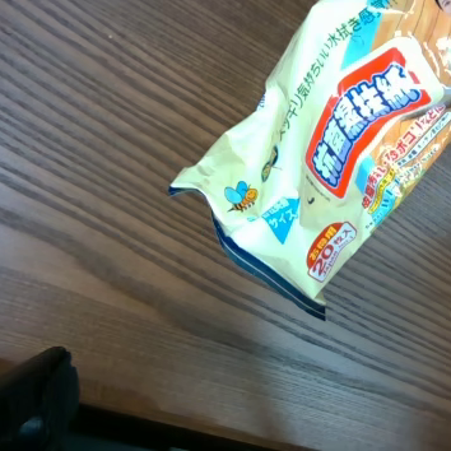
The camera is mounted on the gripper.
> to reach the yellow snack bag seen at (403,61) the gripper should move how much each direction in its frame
Right: 6.0cm, up: 5.4cm, forward: 15.1cm.
